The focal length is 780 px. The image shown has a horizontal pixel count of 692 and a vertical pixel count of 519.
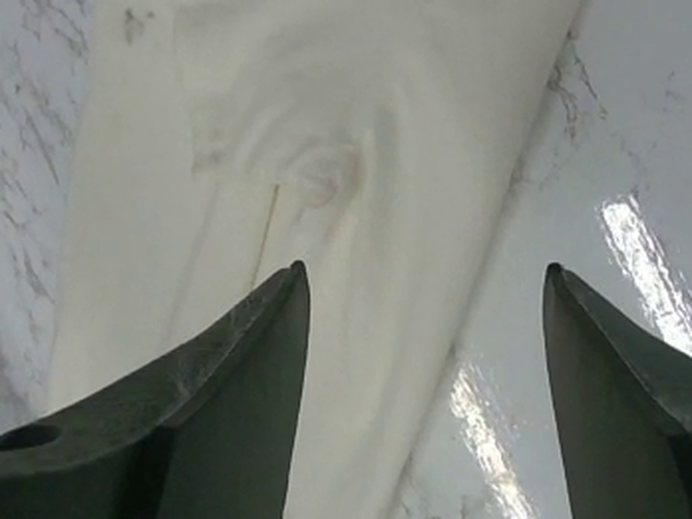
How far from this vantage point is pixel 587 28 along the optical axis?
0.24 meters

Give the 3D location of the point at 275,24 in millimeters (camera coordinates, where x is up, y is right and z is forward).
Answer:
(101, -30, 330)

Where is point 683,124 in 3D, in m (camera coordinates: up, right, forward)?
(0.042, 0.107, 0.233)

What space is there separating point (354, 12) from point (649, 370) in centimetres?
24.0

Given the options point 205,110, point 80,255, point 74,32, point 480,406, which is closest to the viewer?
point 480,406

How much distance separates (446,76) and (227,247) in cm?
15.5

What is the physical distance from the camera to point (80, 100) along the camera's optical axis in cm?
43.5

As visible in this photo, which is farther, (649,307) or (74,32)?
(74,32)

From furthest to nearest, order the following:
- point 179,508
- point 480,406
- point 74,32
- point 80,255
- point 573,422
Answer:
point 80,255
point 74,32
point 480,406
point 573,422
point 179,508

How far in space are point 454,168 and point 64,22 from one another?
251mm

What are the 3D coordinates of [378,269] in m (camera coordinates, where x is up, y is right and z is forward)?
(-0.004, 0.014, 0.331)

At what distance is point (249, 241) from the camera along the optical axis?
1.243 ft

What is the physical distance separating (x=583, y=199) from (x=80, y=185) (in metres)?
0.30

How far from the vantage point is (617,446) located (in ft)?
0.30

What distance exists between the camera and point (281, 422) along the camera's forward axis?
127 mm

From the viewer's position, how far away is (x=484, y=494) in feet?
1.09

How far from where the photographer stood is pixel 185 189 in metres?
0.40

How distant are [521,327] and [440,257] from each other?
4.2 cm

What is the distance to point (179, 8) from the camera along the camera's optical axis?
365mm

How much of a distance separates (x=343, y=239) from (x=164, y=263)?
0.425 feet

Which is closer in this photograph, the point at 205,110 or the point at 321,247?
the point at 321,247

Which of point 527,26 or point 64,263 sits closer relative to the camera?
point 527,26

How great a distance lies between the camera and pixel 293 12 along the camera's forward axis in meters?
0.32
